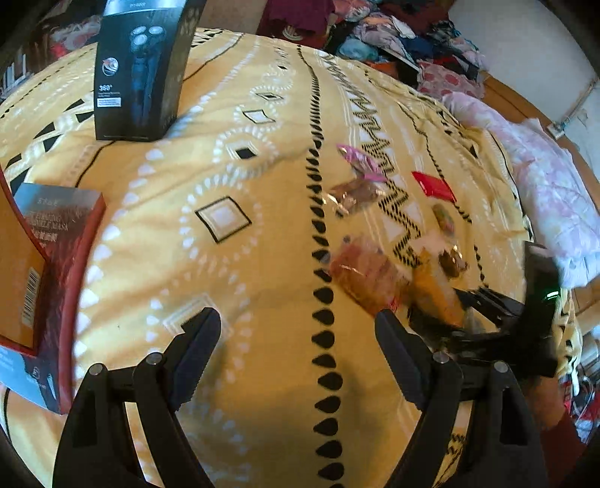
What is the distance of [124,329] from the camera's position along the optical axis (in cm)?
11.1

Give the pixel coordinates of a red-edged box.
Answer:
[49,285]

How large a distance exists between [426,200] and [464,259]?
0.396ft

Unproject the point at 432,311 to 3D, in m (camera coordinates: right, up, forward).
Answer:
(0.124, -0.056, 0.182)

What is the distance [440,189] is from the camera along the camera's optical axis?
15.35 inches

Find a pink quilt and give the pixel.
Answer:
(543, 179)

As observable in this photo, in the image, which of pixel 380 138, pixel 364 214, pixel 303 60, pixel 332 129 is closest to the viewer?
pixel 364 214

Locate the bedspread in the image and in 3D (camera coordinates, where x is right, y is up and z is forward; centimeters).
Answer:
(262, 263), at (-2.8, -1.0, 17.9)

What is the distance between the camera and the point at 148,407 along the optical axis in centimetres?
4.4

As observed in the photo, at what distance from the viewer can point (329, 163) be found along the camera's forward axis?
11.48 inches

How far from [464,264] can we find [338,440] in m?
0.28

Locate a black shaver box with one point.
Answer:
[138, 68]

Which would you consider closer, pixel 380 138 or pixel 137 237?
pixel 137 237

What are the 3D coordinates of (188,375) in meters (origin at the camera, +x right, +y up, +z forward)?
(-0.041, -0.047, 0.070)

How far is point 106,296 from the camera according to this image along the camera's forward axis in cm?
11.5

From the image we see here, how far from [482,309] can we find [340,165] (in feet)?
0.84

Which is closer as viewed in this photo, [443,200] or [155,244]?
[155,244]

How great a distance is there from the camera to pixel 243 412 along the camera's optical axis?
115 millimetres

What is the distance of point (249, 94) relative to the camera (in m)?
0.32

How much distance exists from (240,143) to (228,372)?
0.23m

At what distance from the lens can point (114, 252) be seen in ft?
0.43
